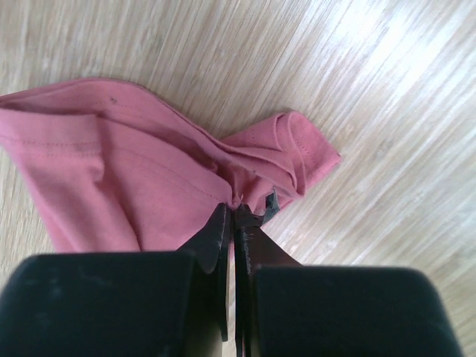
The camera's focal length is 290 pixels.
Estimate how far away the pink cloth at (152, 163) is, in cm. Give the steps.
Physical size ≈ 18.1 cm
Edges: (18, 166), (338, 160)
Size in the image = sqrt((338 - 18)^2 + (166 - 160)^2) = 320 px
Depth = focal length * physical size / size in the image = 290 * 18.1 / 320 = 16.4 cm
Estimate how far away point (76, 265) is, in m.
0.034
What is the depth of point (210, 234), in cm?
10.2
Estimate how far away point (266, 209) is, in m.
0.169
